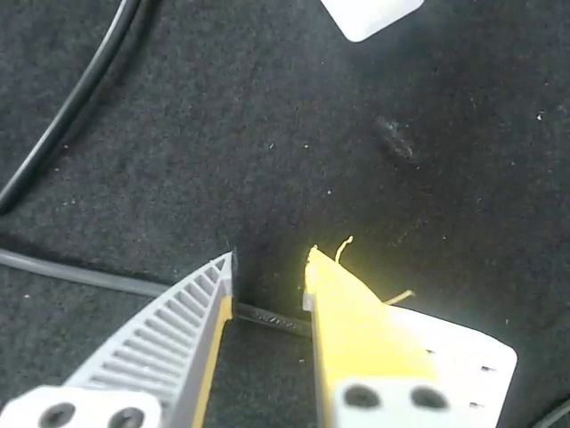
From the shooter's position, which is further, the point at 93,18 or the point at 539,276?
the point at 539,276

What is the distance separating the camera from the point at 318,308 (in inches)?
3.93

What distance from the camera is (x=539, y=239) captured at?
6.10 inches

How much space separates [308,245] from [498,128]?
0.084m

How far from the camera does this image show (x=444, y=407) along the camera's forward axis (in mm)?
71

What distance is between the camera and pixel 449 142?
0.148 meters

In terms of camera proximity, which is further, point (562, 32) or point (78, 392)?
point (562, 32)

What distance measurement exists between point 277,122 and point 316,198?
0.096 feet

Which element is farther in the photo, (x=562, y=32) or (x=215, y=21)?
(x=562, y=32)

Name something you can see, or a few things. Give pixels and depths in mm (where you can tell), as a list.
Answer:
- white outlet socket (468, 360): 129 mm
- thin black cable (272, 317)

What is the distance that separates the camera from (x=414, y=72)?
14.6 cm

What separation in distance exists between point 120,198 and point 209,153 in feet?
0.105

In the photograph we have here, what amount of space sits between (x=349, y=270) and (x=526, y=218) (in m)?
0.072

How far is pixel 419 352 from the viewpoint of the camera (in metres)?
0.084

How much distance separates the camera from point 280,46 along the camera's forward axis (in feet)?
0.453

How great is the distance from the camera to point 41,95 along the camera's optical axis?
0.127 m

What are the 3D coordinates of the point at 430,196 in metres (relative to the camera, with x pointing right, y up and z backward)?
(0.057, 0.004, -0.148)

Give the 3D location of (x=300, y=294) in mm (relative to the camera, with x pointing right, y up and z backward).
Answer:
(9, -30, -141)
